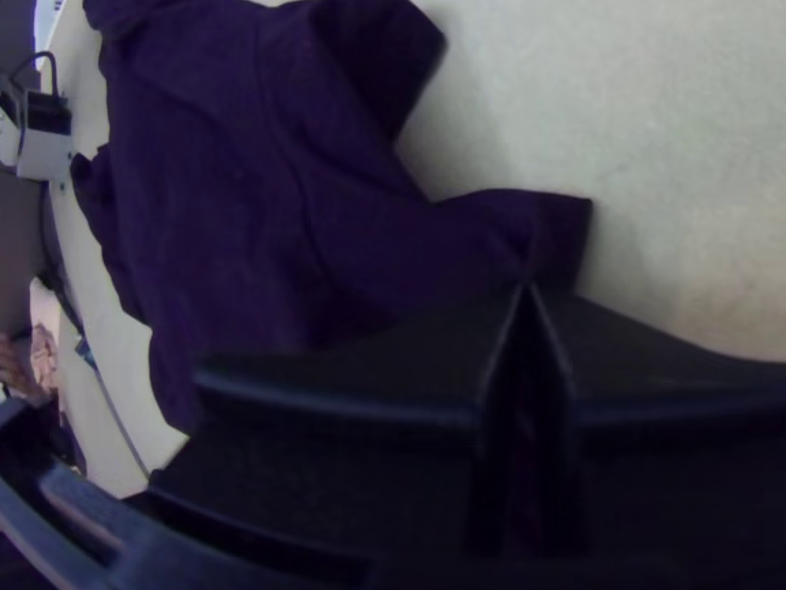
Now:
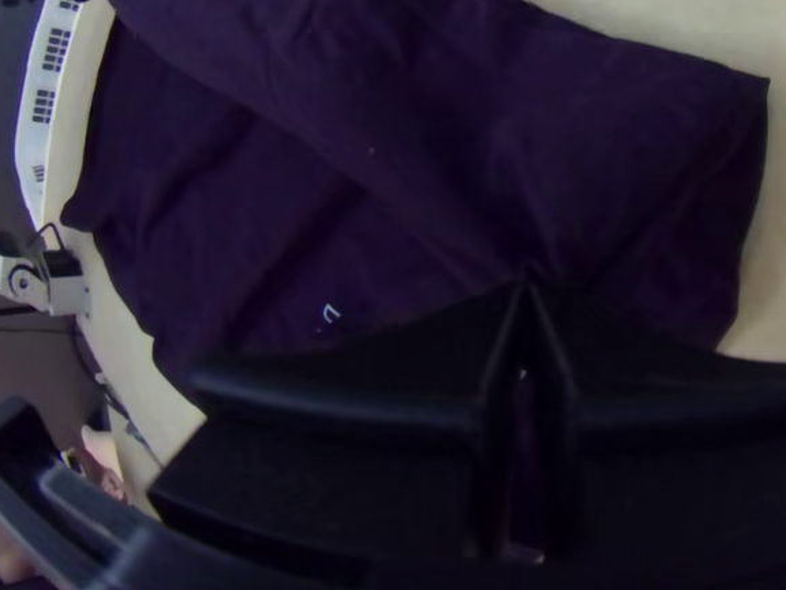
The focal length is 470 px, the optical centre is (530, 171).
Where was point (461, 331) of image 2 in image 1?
on the gripper
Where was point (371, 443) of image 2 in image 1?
on the gripper
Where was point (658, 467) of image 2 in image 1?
on the gripper
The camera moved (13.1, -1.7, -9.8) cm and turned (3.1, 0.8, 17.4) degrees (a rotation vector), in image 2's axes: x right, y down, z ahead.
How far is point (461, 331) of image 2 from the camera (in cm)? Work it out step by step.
In image 1: it moves with the camera, so can't triangulate
Depth by eye ≈ 6.7 cm
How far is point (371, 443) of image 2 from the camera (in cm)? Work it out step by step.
In image 1: it moves with the camera, so can't triangulate
Depth by eye ≈ 3.7 cm
